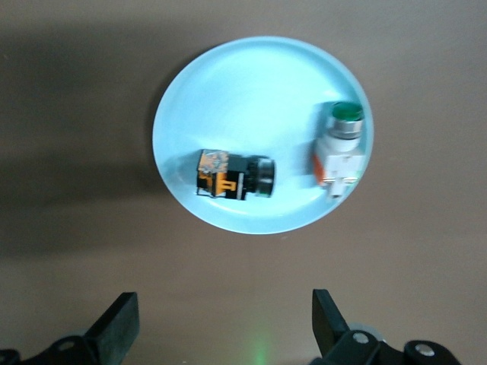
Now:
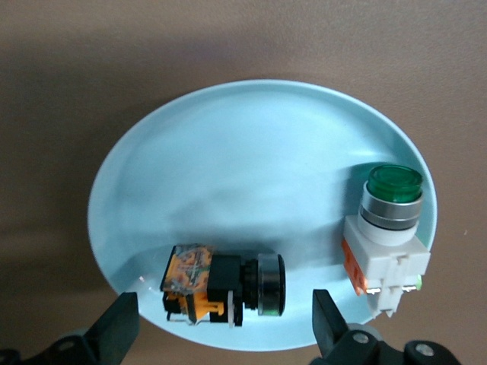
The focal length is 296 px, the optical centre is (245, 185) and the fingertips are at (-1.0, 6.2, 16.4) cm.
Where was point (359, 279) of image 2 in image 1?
[321, 174]
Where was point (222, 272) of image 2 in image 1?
[236, 164]
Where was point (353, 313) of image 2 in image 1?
[316, 210]
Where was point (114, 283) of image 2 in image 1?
[161, 170]
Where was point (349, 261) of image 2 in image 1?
[316, 167]
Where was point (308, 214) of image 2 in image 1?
[292, 134]
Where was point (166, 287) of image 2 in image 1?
[200, 168]
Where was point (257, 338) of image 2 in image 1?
[252, 224]
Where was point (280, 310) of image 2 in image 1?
[270, 193]
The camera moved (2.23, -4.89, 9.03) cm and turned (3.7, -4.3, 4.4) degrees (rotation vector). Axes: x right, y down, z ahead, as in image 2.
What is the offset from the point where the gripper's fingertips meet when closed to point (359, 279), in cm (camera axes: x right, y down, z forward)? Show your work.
Match in image 1: (321, 174)
Lens distortion: small
With the camera's turn undone = (321, 174) rotated by (-3.7, 4.3, -4.4) degrees = (345, 186)
Parallax in y = 186 - 279 = -93 px
Pixels from centre = 186 - 185 = 1 px
Depth = (focal length · move down - pixels from centre · move ahead) / parallax = (296 · (-4.89) - 1 · 9.03) / (-93) = (-1447.44 - 9.03) / (-93) = -1456.47 / (-93) = 15.7 cm
Right of the camera = (x - centre x) · depth / focal length = (359 - 245) · 15.7 / 296 = 6.0 cm
Down from the camera = (y - centre y) · depth / focal length = (279 - 185) · 15.7 / 296 = 5.0 cm
Offset = (right, down, depth) - fingertips = (6.0, 5.0, 15.7) - (-1.0, 6.2, 16.4) = (7.0, -1.2, -0.7) cm
Would the fingertips close on that exact spot? no
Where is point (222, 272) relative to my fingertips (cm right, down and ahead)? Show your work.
Match in image 1: (236, 164)
Lens distortion: small
With the camera's turn undone = (236, 164) rotated by (-3.7, 4.3, -4.4) degrees = (257, 183)
Parallax in y = 183 - 272 = -89 px
Pixels from centre = 183 - 185 = -2 px
Depth = (focal length · move down - pixels from centre · move ahead) / parallax = (296 · (-4.89) - (-2) · 9.03) / (-89) = (-1447.44 - (-18.06)) / (-89) = -1429.38 / (-89) = 16.1 cm
Right of the camera = (x - centre x) · depth / focal length = (222 - 245) · 16.1 / 296 = -1.3 cm
Down from the camera = (y - centre y) · depth / focal length = (272 - 185) · 16.1 / 296 = 4.7 cm
Offset = (right, down, depth) - fingertips = (-1.3, 4.7, 16.1) - (-1.0, 6.2, 16.4) = (-0.3, -1.5, -0.3) cm
Would the fingertips close on that exact spot? maybe
